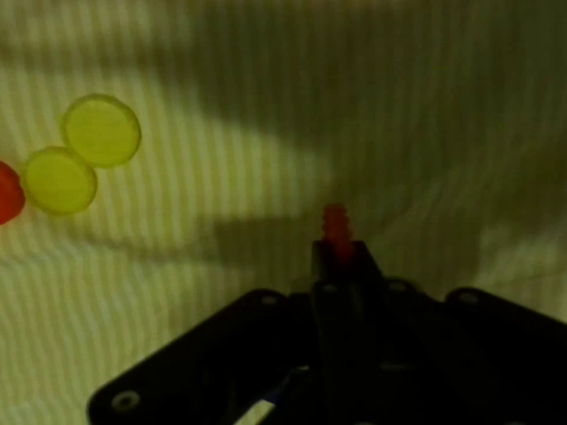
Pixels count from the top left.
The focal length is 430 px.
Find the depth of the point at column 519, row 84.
It's about 19.0 cm away.
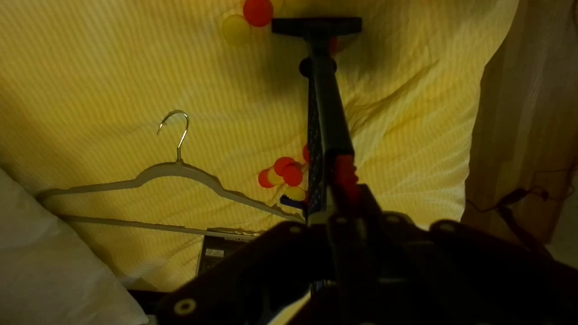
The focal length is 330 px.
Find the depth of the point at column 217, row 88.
It's about 40.2 cm away.
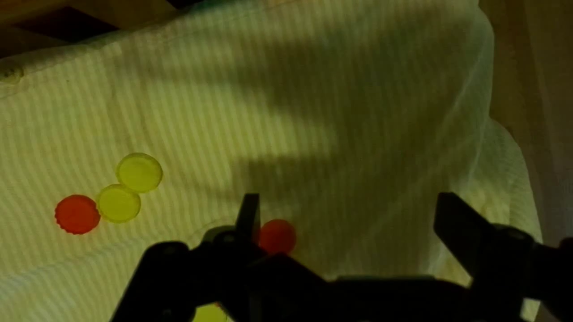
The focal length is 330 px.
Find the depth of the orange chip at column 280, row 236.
It's about 27.6 cm away.
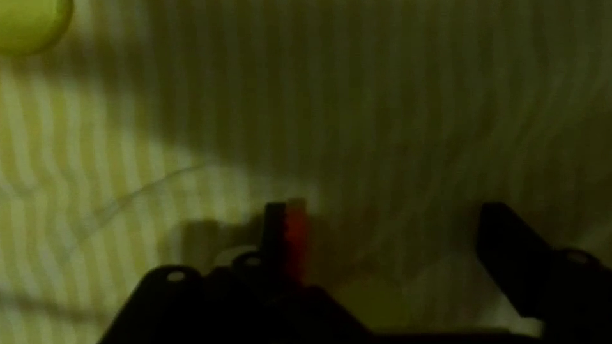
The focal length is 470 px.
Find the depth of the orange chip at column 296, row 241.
It's about 14.7 cm away.
